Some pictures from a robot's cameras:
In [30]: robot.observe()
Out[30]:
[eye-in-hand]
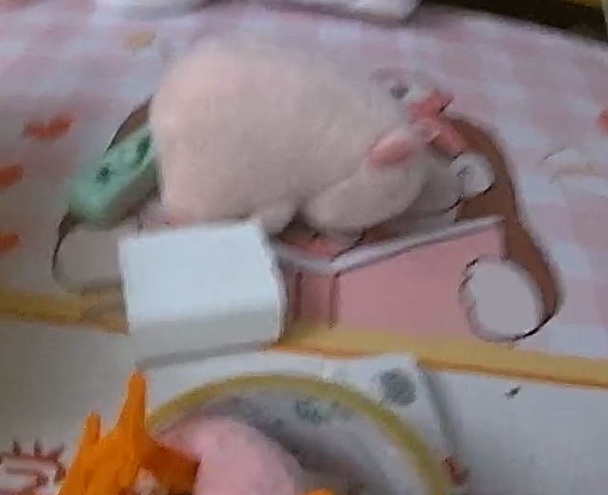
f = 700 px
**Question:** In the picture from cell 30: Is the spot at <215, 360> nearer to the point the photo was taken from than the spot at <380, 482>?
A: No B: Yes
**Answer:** A

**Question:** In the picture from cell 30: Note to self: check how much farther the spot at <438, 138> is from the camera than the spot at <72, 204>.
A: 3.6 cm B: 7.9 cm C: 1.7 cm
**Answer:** B

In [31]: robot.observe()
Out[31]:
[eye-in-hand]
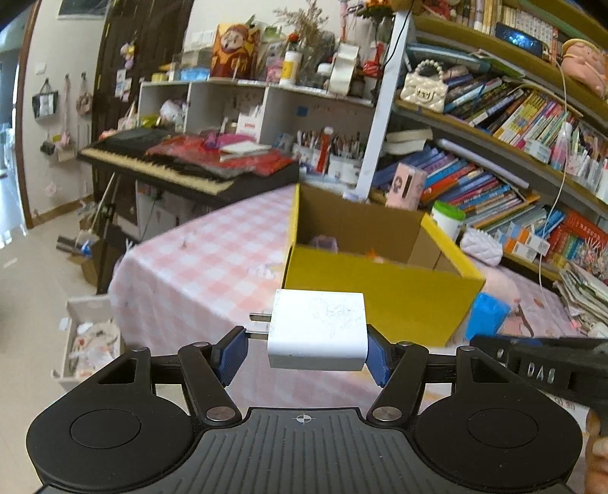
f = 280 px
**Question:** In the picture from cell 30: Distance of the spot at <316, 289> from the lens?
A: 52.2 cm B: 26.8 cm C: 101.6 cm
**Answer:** B

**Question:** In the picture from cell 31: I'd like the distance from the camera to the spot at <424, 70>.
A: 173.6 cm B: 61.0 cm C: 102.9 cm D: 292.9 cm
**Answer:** B

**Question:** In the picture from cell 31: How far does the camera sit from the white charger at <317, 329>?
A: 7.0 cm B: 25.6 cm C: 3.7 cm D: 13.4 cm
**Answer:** D

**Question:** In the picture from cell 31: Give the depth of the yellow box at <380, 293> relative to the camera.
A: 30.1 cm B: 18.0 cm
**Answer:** A

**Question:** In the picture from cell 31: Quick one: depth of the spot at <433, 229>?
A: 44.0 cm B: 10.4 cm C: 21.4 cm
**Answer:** A

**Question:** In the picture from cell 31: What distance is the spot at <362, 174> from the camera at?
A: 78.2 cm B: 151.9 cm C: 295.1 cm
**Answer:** A

